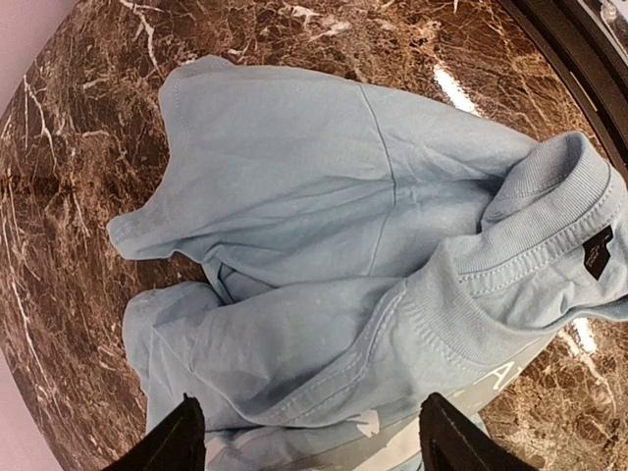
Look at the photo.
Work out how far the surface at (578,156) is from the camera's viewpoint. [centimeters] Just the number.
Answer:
9.8
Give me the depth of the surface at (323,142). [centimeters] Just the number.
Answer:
14.4
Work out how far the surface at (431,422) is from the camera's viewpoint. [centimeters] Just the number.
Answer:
7.5
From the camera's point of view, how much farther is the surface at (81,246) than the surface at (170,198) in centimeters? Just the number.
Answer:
8.3
